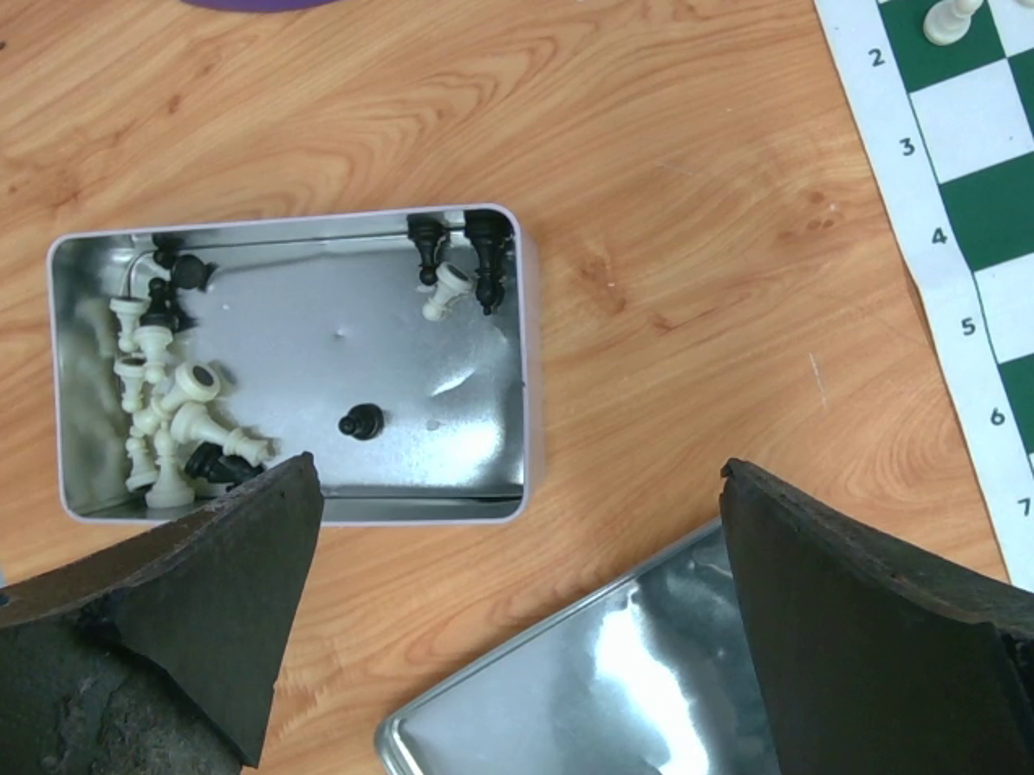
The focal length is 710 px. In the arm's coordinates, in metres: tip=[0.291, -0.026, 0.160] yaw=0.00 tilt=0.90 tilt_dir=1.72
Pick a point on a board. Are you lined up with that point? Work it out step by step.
Board: pixel (1033, 124)
Where the gripper would land if it went straight down: (583, 432)
Error right in the image ≈ 0.171 m
Error up in the image ≈ 0.122 m
Image right, in the arm's axes = (cos(yaw), sin(yaw)) = (cos(0.00), sin(0.00)) = (1.000, 0.000)
Image up, in the arm's axes = (-sin(yaw), cos(yaw)) = (0.000, 1.000)
Move = error right · image right + error up · image up = 0.171 · (1.000, 0.000) + 0.122 · (0.000, 1.000) = (0.171, 0.122) m
Goal = tip + move = (0.291, -0.026) + (0.171, 0.122) = (0.462, 0.096) m
Length of the move = √(0.171² + 0.122²) = 0.210 m
Lined up (within 0.02 m)? 0.210 ≥ 0.02, so no
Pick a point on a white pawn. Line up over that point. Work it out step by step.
White pawn: pixel (454, 283)
Where the gripper would land if it went straight down: (583, 432)
Error right in the image ≈ -0.052 m
Error up in the image ≈ 0.061 m
Image right, in the arm's axes = (cos(yaw), sin(yaw)) = (cos(0.00), sin(0.00)) = (1.000, 0.000)
Image up, in the arm's axes = (-sin(yaw), cos(yaw)) = (0.000, 1.000)
Move = error right · image right + error up · image up = -0.052 · (1.000, 0.000) + 0.061 · (0.000, 1.000) = (-0.052, 0.061) m
Goal = tip + move = (0.291, -0.026) + (-0.052, 0.061) = (0.239, 0.035) m
Length of the move = √((-0.052)² + 0.061²) = 0.080 m
Already lined up (within 0.02 m)? 0.080 ≥ 0.02, so no
